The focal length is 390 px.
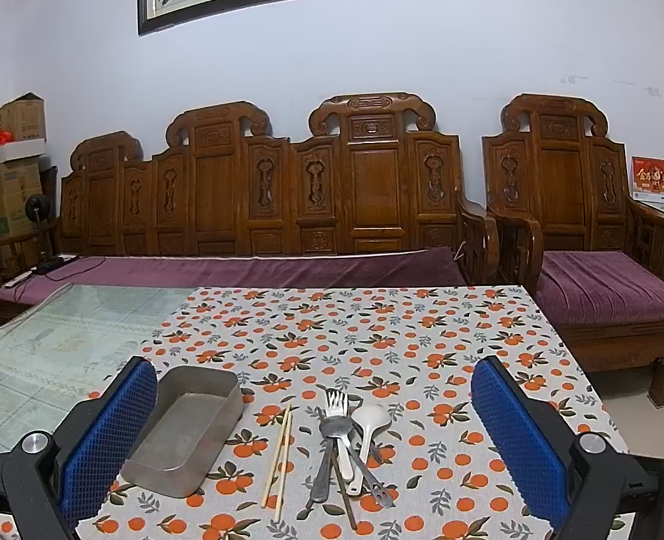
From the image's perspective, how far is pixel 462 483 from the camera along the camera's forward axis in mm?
385

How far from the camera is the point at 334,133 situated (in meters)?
1.546

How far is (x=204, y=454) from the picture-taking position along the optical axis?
1.363 ft

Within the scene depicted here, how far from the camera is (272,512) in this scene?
36.6 centimetres

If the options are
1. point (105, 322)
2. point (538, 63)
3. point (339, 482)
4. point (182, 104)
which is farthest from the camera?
point (182, 104)

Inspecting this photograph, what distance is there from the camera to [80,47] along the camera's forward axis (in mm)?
1580

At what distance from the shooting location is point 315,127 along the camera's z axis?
1.540 metres

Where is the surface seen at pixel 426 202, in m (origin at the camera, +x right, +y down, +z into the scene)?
(0.376, -0.265, 1.496)

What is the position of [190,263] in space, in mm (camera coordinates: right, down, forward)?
(-592, -23, 1544)

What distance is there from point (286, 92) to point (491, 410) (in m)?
1.660

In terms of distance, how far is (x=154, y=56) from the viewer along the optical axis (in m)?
1.556

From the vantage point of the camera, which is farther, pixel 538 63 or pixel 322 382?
pixel 538 63

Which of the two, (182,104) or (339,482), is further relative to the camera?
(182,104)

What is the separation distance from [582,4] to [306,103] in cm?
140.3

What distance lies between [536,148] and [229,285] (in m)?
1.323

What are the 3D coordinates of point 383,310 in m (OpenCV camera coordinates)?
(0.111, 0.087, 0.829)

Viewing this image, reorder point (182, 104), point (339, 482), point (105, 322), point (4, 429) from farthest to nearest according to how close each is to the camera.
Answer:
point (182, 104), point (105, 322), point (4, 429), point (339, 482)

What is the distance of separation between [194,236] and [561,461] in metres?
1.760

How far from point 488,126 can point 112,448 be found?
1.663m

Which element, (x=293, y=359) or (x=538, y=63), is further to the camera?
(x=538, y=63)

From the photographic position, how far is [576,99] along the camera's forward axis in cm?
129.6

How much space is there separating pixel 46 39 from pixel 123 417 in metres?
2.702

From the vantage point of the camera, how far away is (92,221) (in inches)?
70.28
